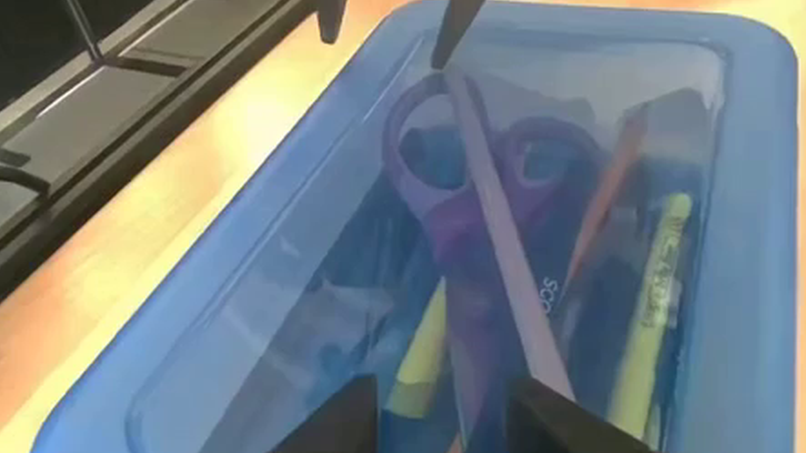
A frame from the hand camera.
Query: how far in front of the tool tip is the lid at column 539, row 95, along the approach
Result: Estimated 0.15 m.
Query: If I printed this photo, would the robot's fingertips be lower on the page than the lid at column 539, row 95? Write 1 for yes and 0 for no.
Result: 1.
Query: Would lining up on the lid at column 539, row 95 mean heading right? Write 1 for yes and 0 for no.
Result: 1
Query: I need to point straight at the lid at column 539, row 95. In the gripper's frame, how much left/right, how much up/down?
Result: Move the gripper 0.05 m right and 0.06 m up.
